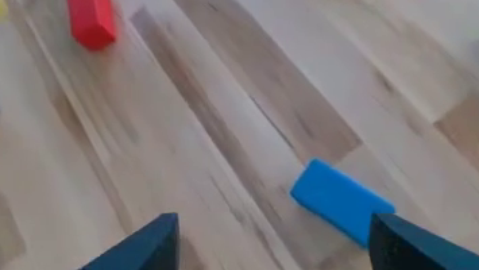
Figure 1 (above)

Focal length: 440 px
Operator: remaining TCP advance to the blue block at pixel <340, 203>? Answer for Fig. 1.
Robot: 152 mm
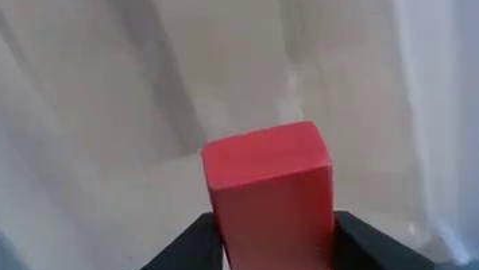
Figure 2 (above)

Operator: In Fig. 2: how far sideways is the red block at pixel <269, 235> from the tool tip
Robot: 4 mm left
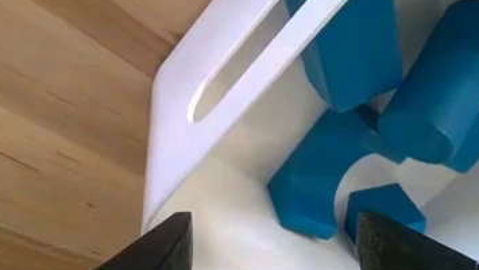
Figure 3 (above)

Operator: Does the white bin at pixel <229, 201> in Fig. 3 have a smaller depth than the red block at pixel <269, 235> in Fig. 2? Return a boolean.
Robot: False
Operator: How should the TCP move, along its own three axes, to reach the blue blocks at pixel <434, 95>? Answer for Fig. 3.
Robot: 61 mm right; 20 mm up; 61 mm forward
